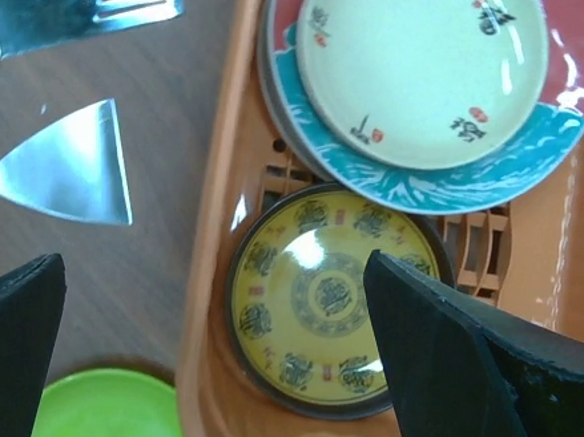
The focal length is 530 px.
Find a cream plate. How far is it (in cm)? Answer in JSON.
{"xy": [422, 47], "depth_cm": 32.6}
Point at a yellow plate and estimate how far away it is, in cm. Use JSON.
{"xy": [303, 340], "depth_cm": 34.0}
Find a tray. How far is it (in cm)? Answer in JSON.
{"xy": [546, 257], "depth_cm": 36.2}
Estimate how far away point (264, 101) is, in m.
0.351
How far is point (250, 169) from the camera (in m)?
0.354
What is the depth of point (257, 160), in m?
0.355
